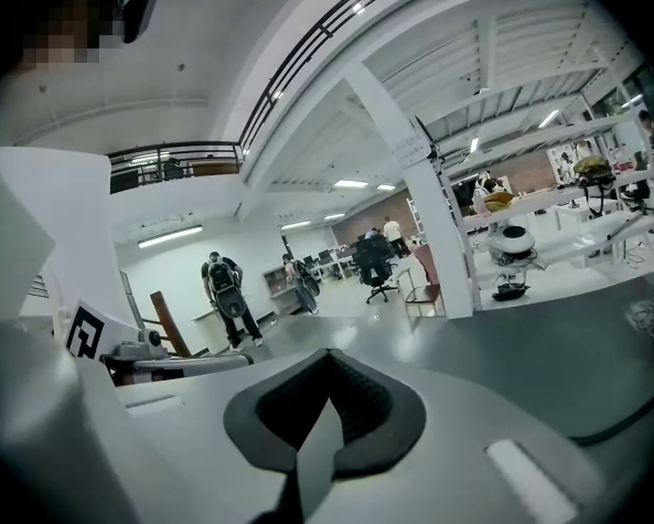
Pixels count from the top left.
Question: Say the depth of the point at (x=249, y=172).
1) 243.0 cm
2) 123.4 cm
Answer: 1)

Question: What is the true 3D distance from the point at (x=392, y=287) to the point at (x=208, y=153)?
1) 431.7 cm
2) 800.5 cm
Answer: 1)

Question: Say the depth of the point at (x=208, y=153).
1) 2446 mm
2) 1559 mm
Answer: 1)

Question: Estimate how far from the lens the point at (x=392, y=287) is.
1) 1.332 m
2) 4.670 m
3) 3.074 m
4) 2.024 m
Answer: 3)

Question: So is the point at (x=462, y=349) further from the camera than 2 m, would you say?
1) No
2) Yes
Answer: 1)

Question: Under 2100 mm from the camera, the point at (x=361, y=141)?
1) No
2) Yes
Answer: 1)

